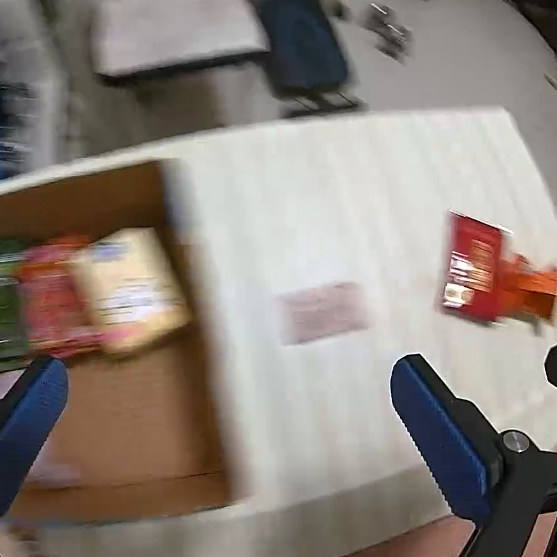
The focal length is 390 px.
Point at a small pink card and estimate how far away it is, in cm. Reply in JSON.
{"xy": [321, 312], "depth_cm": 35.5}
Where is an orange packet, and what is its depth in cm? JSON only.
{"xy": [537, 290], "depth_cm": 32.2}
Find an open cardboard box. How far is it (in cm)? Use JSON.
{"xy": [122, 422], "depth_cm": 31.1}
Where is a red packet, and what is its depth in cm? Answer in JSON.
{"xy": [473, 267], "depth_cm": 36.0}
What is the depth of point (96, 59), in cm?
84.1
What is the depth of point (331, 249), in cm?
37.7
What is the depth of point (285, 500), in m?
0.29
